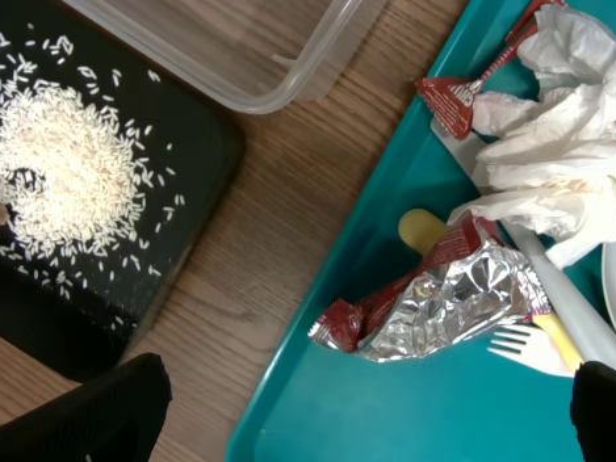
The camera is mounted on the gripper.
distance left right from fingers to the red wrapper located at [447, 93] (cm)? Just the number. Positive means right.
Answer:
+3.7
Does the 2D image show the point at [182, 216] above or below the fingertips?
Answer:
above
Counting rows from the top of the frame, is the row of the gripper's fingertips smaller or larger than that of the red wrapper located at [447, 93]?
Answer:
larger
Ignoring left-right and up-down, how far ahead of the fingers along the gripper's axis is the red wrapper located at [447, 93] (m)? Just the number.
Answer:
0.144
